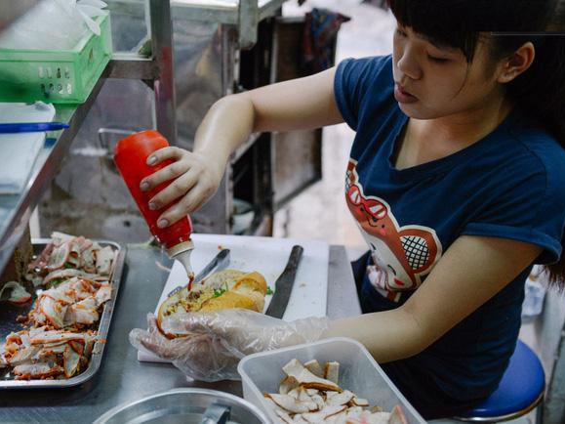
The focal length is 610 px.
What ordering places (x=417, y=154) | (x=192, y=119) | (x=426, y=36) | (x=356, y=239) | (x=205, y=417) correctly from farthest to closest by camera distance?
(x=356, y=239)
(x=192, y=119)
(x=417, y=154)
(x=426, y=36)
(x=205, y=417)

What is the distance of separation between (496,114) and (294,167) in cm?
260

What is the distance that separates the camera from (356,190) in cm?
166

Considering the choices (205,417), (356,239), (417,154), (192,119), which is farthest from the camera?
(356,239)

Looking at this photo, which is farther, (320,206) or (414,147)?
(320,206)

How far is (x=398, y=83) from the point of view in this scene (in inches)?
52.7

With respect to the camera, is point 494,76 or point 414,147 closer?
point 494,76

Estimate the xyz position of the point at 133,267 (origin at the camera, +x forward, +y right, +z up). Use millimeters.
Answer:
(1733, -424, -157)

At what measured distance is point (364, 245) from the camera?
457 centimetres

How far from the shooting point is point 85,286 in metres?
1.55

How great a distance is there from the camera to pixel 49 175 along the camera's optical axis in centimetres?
103

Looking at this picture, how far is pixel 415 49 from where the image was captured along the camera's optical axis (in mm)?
1241

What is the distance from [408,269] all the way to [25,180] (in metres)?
0.96

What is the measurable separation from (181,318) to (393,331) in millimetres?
467

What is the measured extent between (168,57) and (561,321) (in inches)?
74.0

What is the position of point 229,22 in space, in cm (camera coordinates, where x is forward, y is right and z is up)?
(235, -20, 72)

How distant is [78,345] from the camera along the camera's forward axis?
132cm

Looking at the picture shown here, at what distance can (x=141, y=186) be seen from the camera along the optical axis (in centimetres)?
122

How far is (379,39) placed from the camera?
796cm

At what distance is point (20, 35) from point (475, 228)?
3.24 ft

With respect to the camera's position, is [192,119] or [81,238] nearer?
[81,238]

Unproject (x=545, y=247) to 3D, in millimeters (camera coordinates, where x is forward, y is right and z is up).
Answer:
(1300, 554, -75)

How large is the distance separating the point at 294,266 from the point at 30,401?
74cm
